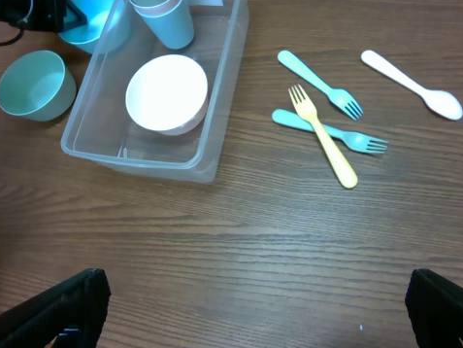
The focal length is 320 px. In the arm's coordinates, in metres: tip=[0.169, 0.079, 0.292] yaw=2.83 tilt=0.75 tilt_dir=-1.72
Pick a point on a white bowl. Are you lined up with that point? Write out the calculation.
White bowl: pixel (168, 86)
Spot straight below the gripper: (290, 278)
Gap right in the image ~ -0.166 m
Gap up in the image ~ 0.262 m
Image right, in the arm's axes = (cos(yaw), sin(yaw)) = (cos(2.83), sin(2.83)) = (-0.952, 0.307)
Image up, in the arm's axes = (-sin(yaw), cos(yaw)) = (-0.307, -0.952)
Move = gap right * image right + gap up * image up = -0.166 * (-0.952, 0.307) + 0.262 * (-0.307, -0.952) = (0.078, -0.300) m
New position = tip + move = (0.169, 0.079) + (0.078, -0.300) = (0.247, -0.221) m
Length of the move = sqrt(0.078**2 + (-0.300)**2) = 0.310 m
Lined up (within 0.02 m)? 0.310 >= 0.02, so no
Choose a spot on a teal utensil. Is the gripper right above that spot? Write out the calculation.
Teal utensil: pixel (340, 96)
Spot straight below the gripper: (290, 278)
Gap right in the image ~ 0.076 m
Gap up in the image ~ 0.239 m
Image right, in the arm's axes = (cos(yaw), sin(yaw)) = (cos(2.83), sin(2.83)) = (-0.952, 0.307)
Image up, in the arm's axes = (-sin(yaw), cos(yaw)) = (-0.307, -0.952)
Move = gap right * image right + gap up * image up = 0.076 * (-0.952, 0.307) + 0.239 * (-0.307, -0.952) = (-0.146, -0.204) m
New position = tip + move = (0.169, 0.079) + (-0.146, -0.204) = (0.023, -0.125) m
Length of the move = sqrt((-0.146)**2 + (-0.204)**2) = 0.251 m
Lined up (within 0.02 m)? 0.251 >= 0.02, so no
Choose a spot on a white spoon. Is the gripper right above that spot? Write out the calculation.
White spoon: pixel (442, 101)
Spot straight below the gripper: (290, 278)
Gap right in the image ~ 0.205 m
Gap up in the image ~ 0.221 m
Image right, in the arm's axes = (cos(yaw), sin(yaw)) = (cos(2.83), sin(2.83)) = (-0.952, 0.307)
Image up, in the arm's axes = (-sin(yaw), cos(yaw)) = (-0.307, -0.952)
Move = gap right * image right + gap up * image up = 0.205 * (-0.952, 0.307) + 0.221 * (-0.307, -0.952) = (-0.263, -0.147) m
New position = tip + move = (0.169, 0.079) + (-0.263, -0.147) = (-0.094, -0.068) m
Length of the move = sqrt((-0.263)**2 + (-0.147)**2) = 0.301 m
Lined up (within 0.02 m)? 0.301 >= 0.02, so no
